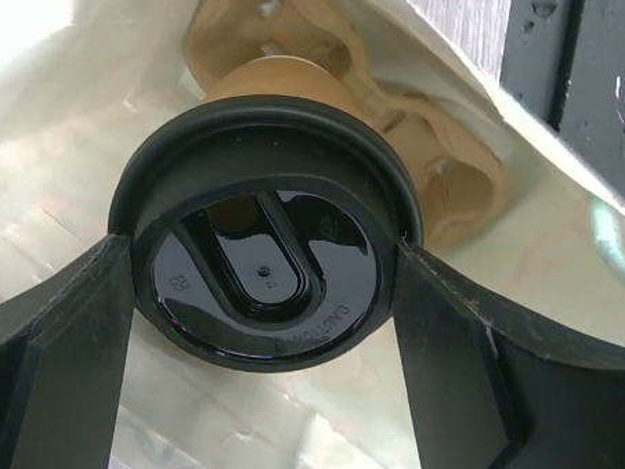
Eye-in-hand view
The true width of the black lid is 2.9 in.
